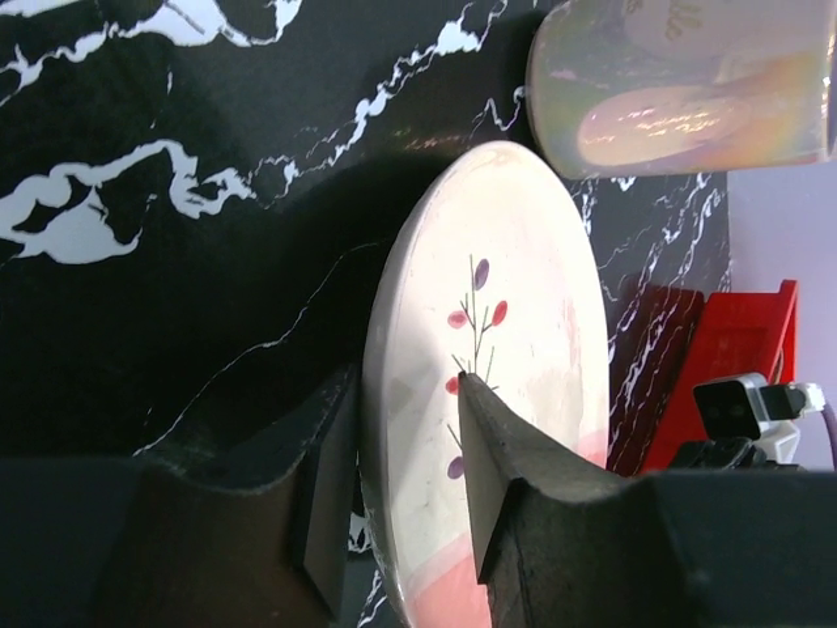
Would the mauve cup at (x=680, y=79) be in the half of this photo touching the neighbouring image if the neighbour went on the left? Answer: no
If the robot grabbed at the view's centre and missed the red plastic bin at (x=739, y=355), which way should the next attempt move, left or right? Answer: right
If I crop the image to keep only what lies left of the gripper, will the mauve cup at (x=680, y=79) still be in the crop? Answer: no
